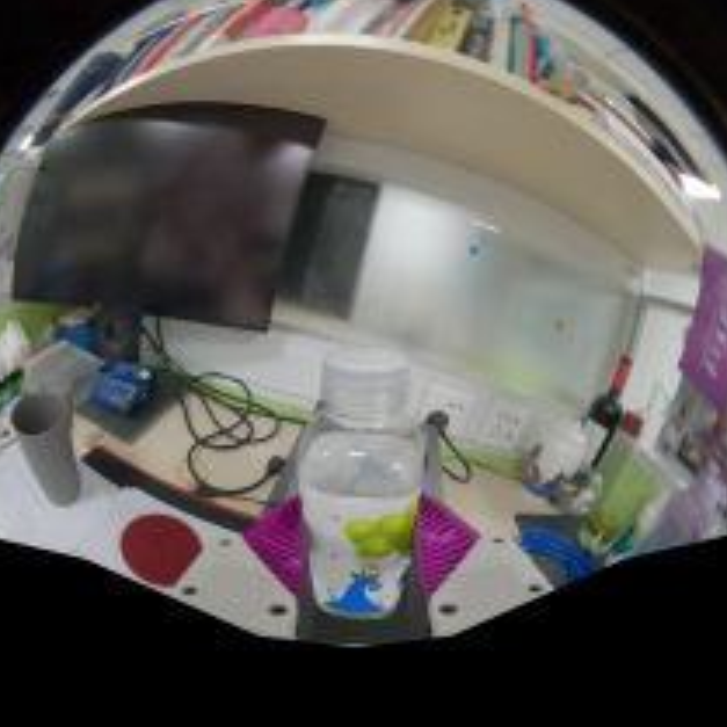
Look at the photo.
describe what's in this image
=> A fisheye view of a cluttered desk with a monitor, cables, a grey cup and a row of books on a shelf above, with a clear plastic bottle between purple gripper fingers in front.
I'm wondering how far the desk at column 210, row 513 is from the point at column 593, row 405. [m]
=> Around 0.618 m.
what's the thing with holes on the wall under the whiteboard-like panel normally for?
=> plugging in electrical devices
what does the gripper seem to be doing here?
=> grasping or holding a plastic bottle
I want to know how far the point at column 401, row 252 is from the camera. [m]
=> Around 0.437 m.
Which is farther out, the desk at column 210, row 513 or the point at column 297, row 307?
=> The point at column 297, row 307.
Please give distance of the point at column 356, row 200 from the point at column 297, row 307. [m]
=> Around 0.193 m.
